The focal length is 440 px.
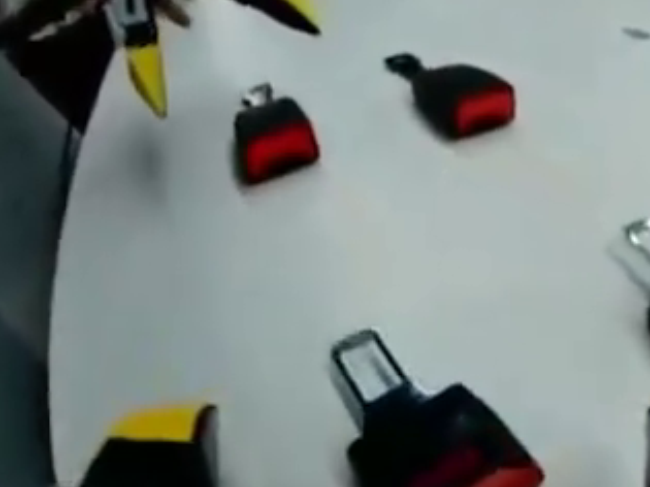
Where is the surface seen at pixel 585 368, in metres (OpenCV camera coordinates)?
(0.099, 0.051, 0.144)

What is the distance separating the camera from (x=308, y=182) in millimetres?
264

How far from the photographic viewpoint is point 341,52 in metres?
0.413

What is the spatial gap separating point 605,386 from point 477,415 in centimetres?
6.4

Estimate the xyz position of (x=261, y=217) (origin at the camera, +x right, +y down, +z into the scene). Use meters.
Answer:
(-0.037, -0.014, 0.249)

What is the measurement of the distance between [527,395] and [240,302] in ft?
0.444

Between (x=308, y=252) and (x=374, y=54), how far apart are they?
260 millimetres

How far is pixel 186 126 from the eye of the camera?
36.2 cm

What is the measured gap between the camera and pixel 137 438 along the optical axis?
0.305 feet

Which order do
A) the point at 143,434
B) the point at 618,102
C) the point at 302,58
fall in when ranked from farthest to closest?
the point at 302,58 → the point at 618,102 → the point at 143,434

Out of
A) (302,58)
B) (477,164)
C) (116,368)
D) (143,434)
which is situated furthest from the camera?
(302,58)

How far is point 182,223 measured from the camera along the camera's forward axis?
0.263m

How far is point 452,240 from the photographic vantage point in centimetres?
20.6

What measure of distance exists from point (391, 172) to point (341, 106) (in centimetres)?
10.1

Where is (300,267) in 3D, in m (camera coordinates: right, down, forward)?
(-0.012, 0.012, 0.216)

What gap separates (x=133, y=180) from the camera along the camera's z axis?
31.6 cm

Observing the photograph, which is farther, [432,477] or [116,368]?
[116,368]

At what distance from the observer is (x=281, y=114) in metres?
0.273

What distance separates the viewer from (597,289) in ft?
0.545

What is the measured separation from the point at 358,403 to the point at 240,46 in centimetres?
47.8

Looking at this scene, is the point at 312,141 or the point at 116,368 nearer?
the point at 116,368

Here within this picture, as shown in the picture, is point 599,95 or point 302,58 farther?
point 302,58

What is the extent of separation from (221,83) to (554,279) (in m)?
0.367
